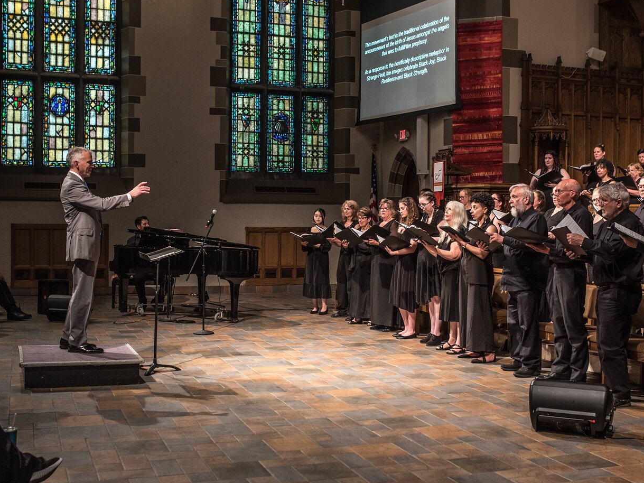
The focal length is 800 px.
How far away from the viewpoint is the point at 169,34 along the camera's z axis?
1284cm

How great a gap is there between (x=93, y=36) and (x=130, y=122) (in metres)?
1.65

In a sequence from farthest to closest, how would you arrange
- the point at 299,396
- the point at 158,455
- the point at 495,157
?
the point at 495,157, the point at 299,396, the point at 158,455

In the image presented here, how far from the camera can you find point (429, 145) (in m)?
12.0

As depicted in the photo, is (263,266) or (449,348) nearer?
(449,348)

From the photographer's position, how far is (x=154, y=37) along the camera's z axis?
12.8 meters

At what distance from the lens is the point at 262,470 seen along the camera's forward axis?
3971 mm

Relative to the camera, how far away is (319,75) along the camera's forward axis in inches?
561

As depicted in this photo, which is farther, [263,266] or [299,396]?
[263,266]

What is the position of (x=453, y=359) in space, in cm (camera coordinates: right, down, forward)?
(118, 106, 722)

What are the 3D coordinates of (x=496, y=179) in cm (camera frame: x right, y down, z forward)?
(244, -86, 1116)

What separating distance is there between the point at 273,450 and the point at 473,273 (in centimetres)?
320

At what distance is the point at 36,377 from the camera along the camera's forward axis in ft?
18.9

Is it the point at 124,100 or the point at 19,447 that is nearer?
the point at 19,447

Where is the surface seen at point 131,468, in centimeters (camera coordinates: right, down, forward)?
(-94, 112, 396)

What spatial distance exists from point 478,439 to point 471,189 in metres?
6.56

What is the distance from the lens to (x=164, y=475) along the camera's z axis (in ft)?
12.6

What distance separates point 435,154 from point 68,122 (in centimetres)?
599

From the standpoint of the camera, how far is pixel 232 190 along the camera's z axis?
13497 mm

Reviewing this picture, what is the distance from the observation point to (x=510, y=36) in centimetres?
1124

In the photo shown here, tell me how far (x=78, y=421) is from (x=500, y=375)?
331 cm

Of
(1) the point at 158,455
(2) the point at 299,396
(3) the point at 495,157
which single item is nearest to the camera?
(1) the point at 158,455

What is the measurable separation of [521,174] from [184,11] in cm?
599
